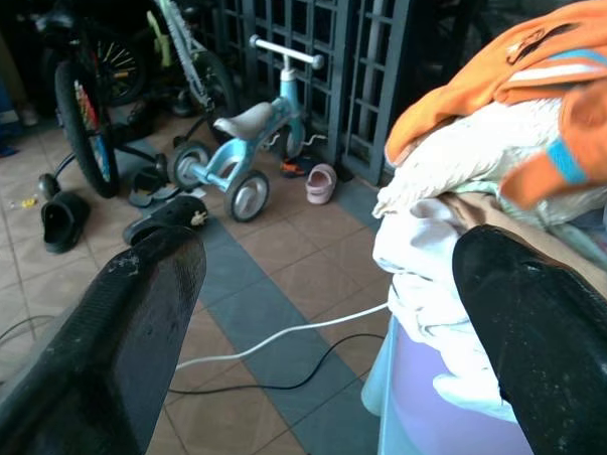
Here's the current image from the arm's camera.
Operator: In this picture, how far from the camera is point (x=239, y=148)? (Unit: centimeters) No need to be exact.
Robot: Estimated at 131 cm.
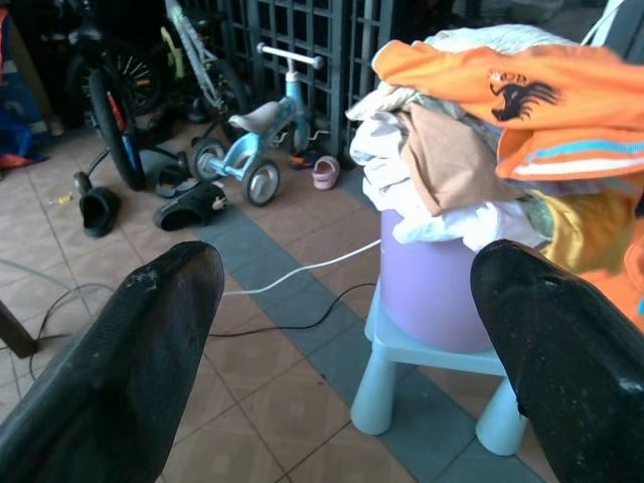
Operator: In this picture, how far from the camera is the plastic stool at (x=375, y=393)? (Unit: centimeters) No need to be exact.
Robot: Estimated at 83 cm.
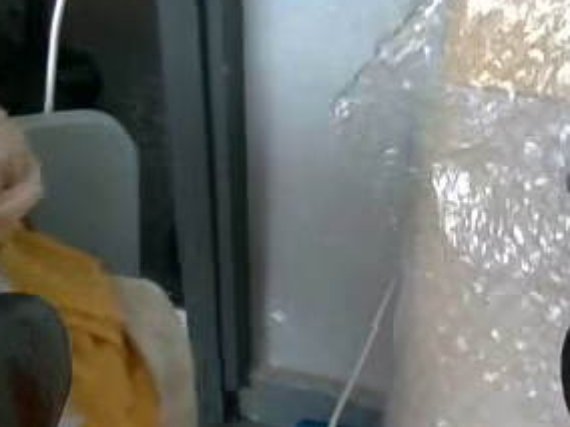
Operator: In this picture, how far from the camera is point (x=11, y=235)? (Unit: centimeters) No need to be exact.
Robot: Estimated at 42 cm.
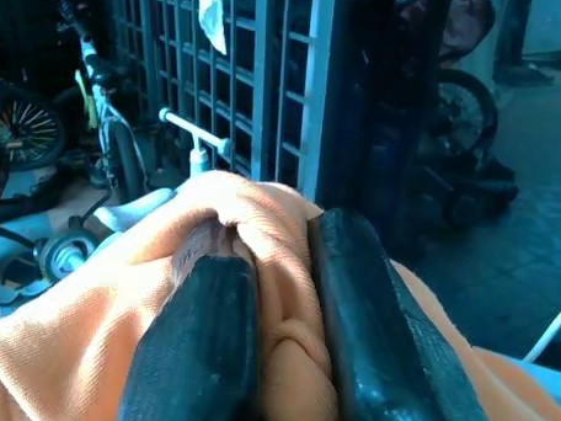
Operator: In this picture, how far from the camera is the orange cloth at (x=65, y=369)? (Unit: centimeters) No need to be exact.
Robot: Estimated at 10 cm.
